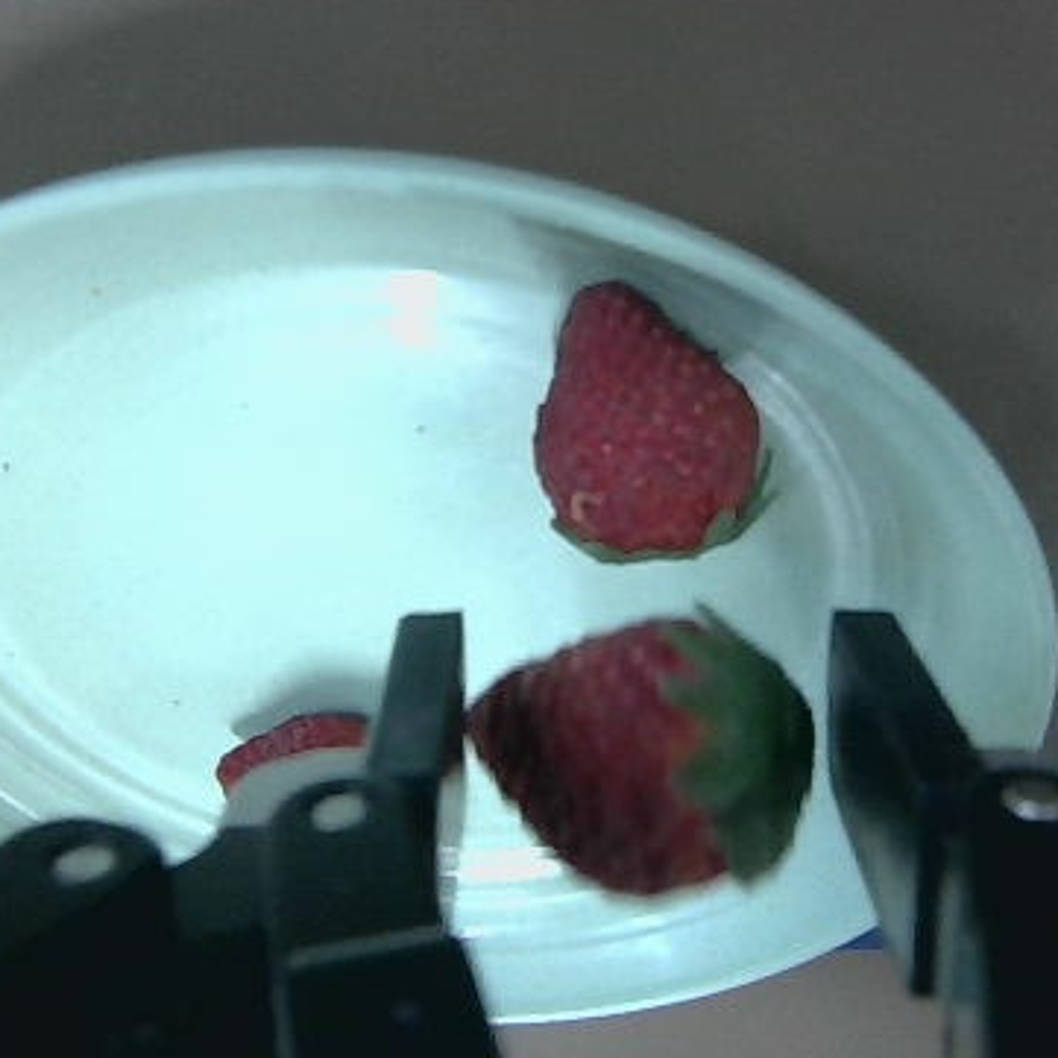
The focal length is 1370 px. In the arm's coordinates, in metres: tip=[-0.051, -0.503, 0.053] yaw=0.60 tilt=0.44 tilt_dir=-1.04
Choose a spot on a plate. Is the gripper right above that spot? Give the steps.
Plate: pixel (104, 479)
Spot straight below the gripper: (651, 683)
Error right in the image: about -0.079 m
Error up in the image: about -0.008 m (measured in the arm's xy plane; from this camera angle, the point appears above the landing spot)
Image right, in the arm's axes = (cos(yaw), sin(yaw)) = (cos(0.60), sin(0.60)) = (0.825, 0.565)
Image up, in the arm's axes = (-sin(yaw), cos(yaw)) = (-0.565, 0.825)
Move = error right * image right + error up * image up = -0.079 * (0.825, 0.565) + (-0.008) * (-0.565, 0.825) = (-0.061, -0.051) m
New position = tip + move = (-0.051, -0.503) + (-0.061, -0.051) = (-0.112, -0.554) m
Distance to move = sqrt((-0.061)^2 + (-0.051)^2) = 0.080 m
Lined up (within 0.02 m)? 0.080 >= 0.02, so no
